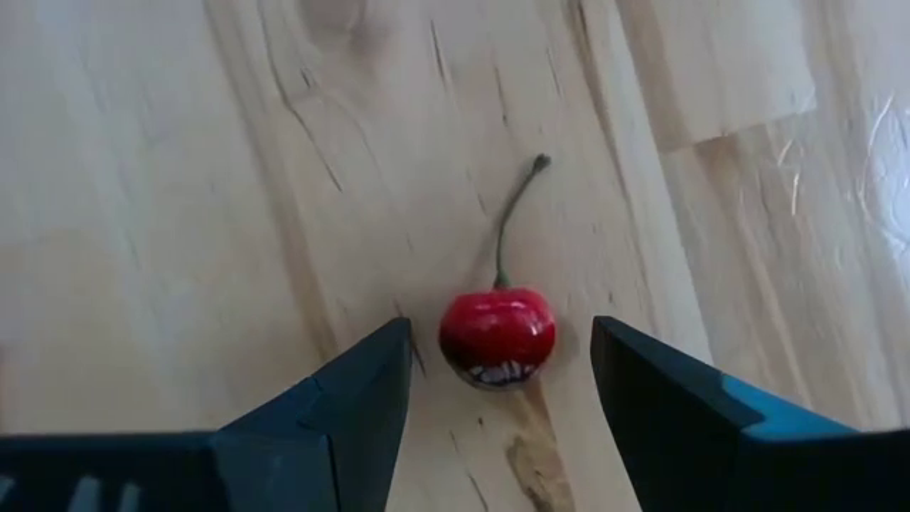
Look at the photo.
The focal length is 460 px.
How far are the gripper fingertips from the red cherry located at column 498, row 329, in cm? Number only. 1.6
